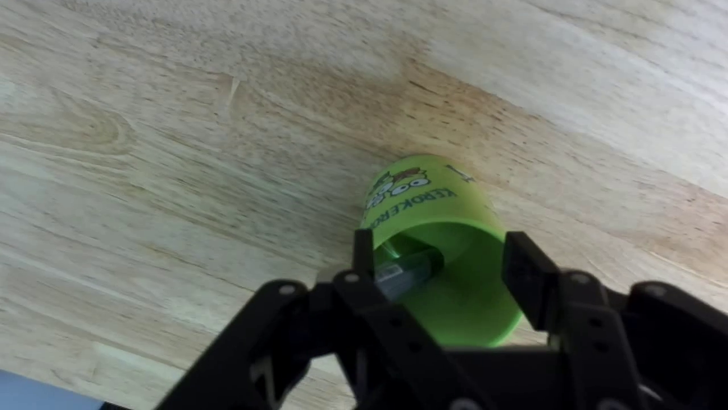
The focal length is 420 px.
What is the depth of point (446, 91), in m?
0.253
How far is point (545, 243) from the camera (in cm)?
29.2
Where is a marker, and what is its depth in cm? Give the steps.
Position in the image: (410, 273)
Opposite edges: (401, 256), (419, 285)
Size in pixels = √((419 - 401)² + (285 - 256)²) = 34 px
Physical size ≈ 2.3 cm
Depth = focal length × physical size / size in pixels = 420 × 2.3 / 34 = 28.4 cm
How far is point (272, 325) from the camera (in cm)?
10.2
